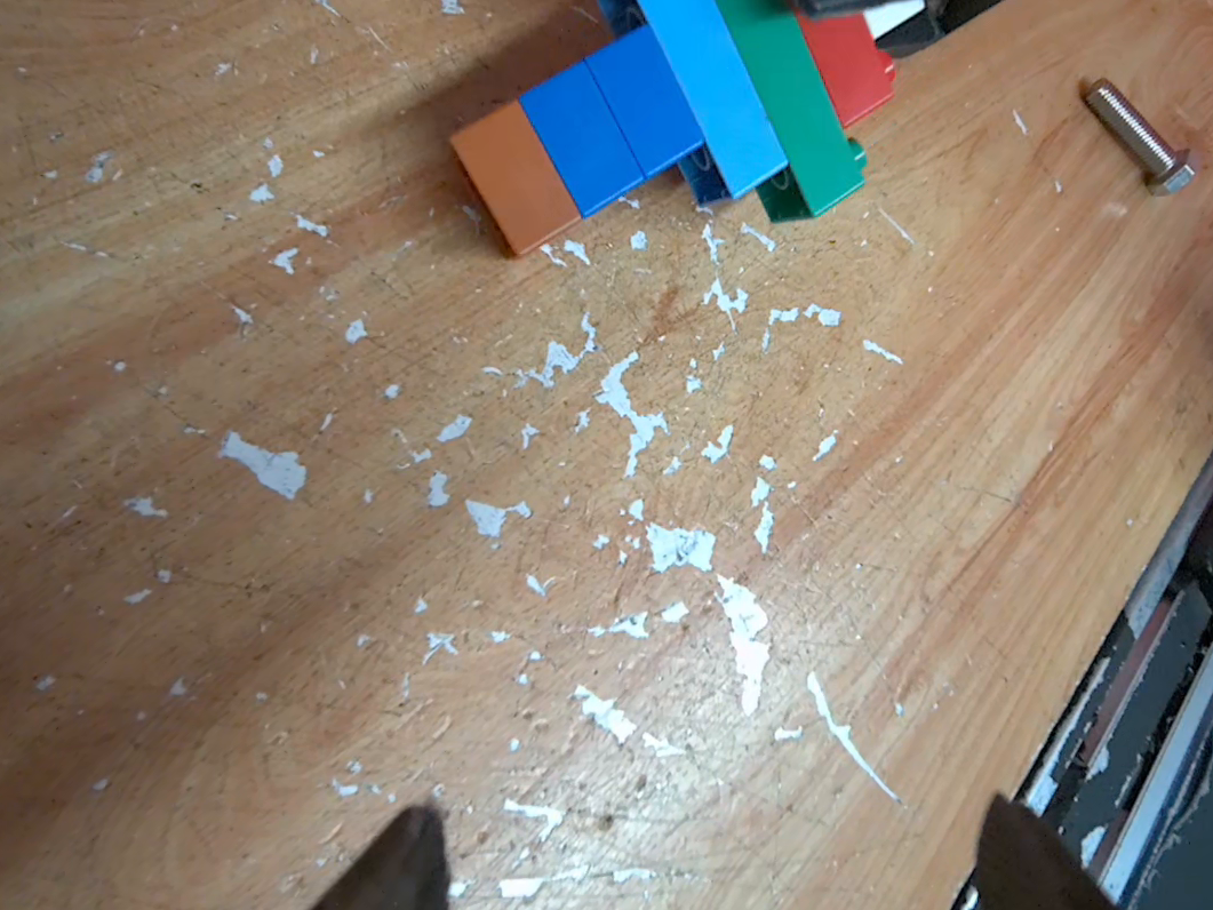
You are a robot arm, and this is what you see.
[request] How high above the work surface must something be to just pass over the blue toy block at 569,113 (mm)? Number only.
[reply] 31
